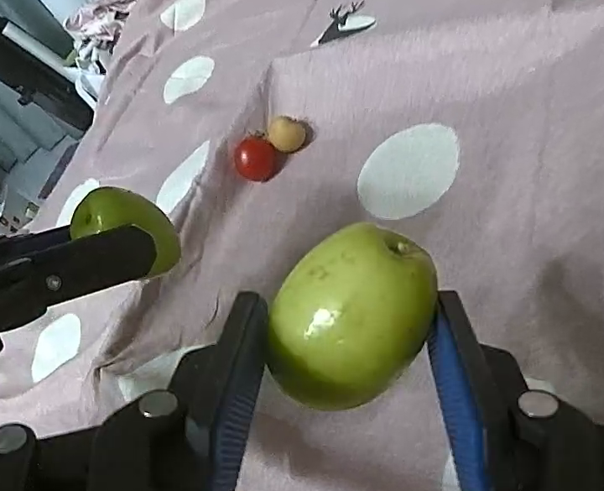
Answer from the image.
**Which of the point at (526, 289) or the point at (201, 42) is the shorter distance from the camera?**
the point at (526, 289)

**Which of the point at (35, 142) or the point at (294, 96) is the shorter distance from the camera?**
the point at (294, 96)

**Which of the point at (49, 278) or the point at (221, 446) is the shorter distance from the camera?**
the point at (221, 446)

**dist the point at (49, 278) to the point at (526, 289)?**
0.185 m

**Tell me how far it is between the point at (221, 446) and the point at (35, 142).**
2.405 m

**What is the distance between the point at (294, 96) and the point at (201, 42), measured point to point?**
0.261 m

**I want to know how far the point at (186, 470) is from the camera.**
0.075 m

